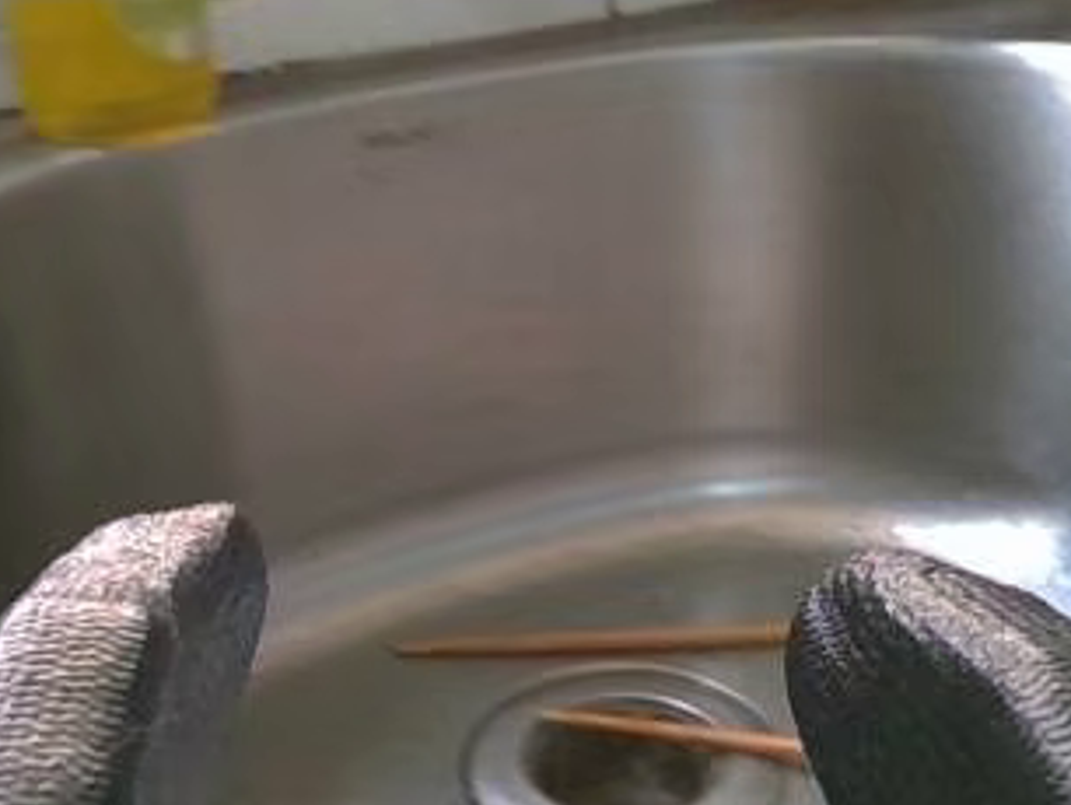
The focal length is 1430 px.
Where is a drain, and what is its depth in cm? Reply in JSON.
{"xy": [565, 792], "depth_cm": 46.2}
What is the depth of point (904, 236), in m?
0.535
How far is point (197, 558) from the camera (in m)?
0.089
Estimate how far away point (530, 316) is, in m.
0.556
